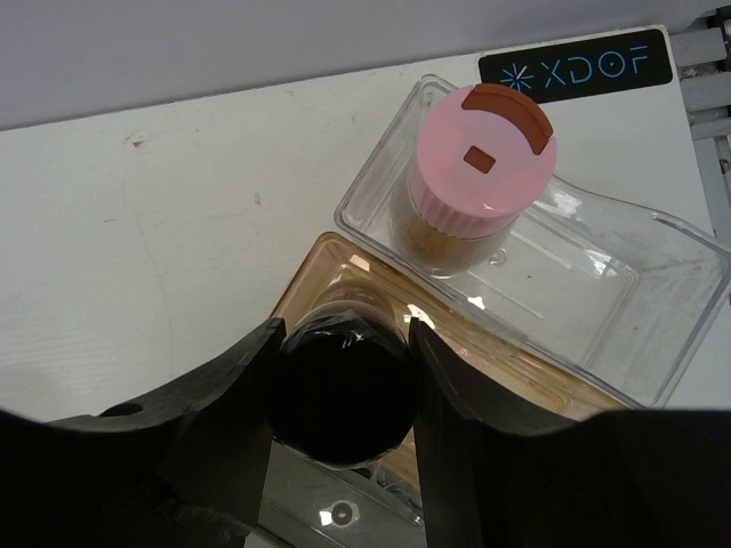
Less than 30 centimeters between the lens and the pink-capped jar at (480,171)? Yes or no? Yes
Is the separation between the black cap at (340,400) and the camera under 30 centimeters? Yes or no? Yes
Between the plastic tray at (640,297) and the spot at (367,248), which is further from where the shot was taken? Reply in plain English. Of the spot at (367,248) and the plastic tray at (640,297), the more distant from the viewpoint is the plastic tray at (640,297).
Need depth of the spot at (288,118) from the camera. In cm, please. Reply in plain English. The spot at (288,118) lies at roughly 26.4 centimeters from the camera.
